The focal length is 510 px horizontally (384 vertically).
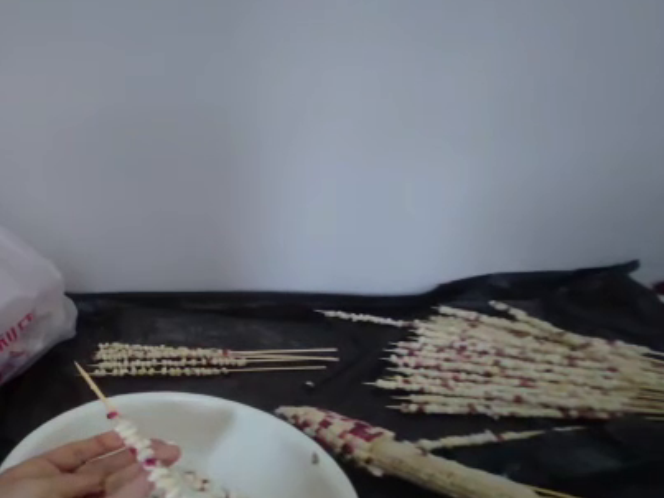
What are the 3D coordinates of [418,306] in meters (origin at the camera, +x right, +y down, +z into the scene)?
(0.094, 0.092, 0.707)

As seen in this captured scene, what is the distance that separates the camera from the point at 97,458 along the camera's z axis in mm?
274

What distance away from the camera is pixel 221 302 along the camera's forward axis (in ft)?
2.158

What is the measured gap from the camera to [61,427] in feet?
1.021

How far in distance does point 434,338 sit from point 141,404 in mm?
330

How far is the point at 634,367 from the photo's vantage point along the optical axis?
0.566 meters

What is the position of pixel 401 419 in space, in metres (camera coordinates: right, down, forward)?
(0.058, 0.190, 0.482)

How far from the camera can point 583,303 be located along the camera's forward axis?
71.8 centimetres

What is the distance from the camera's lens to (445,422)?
19.17 inches

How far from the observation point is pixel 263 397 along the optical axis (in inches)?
18.88

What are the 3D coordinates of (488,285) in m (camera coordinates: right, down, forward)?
(0.163, 0.061, 0.730)

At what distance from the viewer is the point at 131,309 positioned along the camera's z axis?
60.7 cm

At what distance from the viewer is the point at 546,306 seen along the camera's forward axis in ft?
2.392
